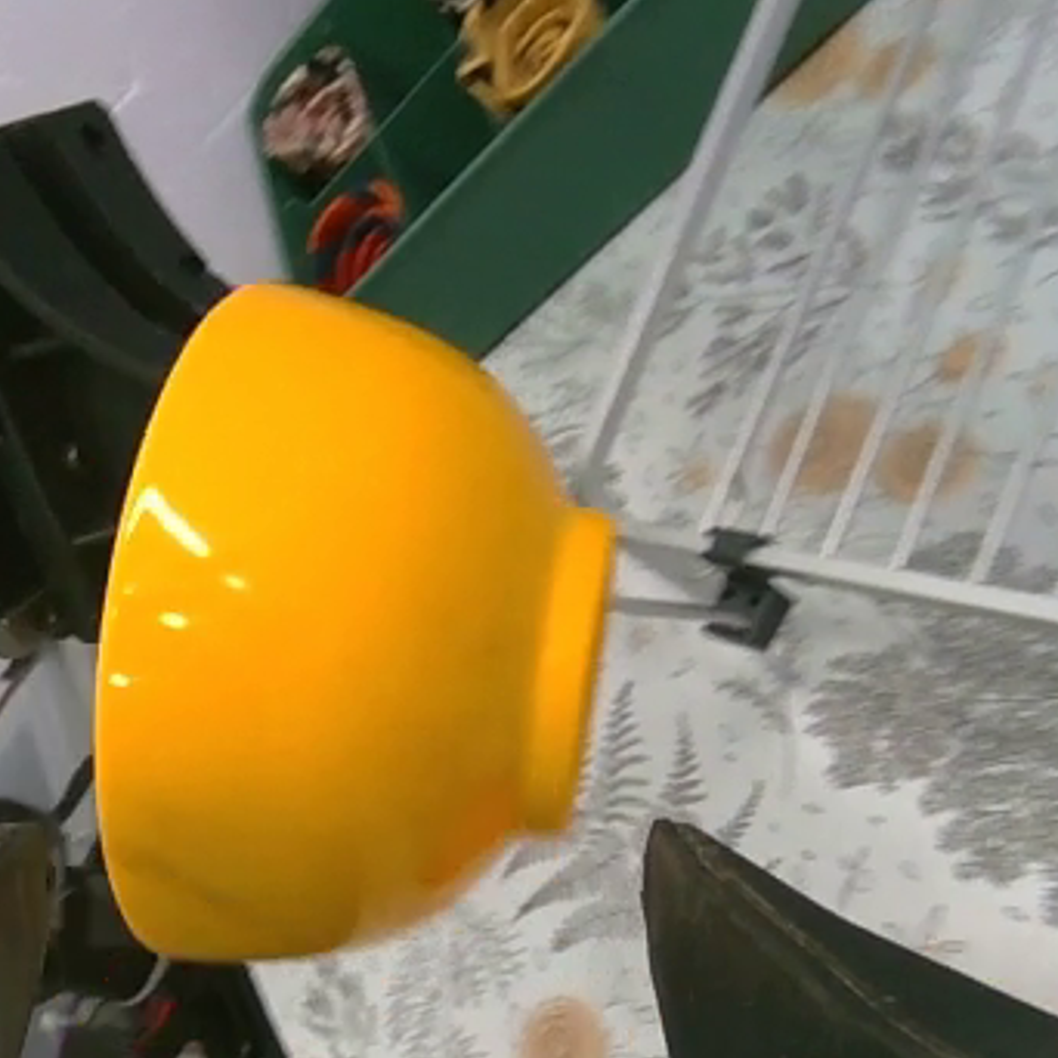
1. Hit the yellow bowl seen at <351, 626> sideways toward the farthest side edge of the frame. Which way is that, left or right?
Right
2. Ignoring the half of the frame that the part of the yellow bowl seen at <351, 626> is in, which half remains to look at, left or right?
Right
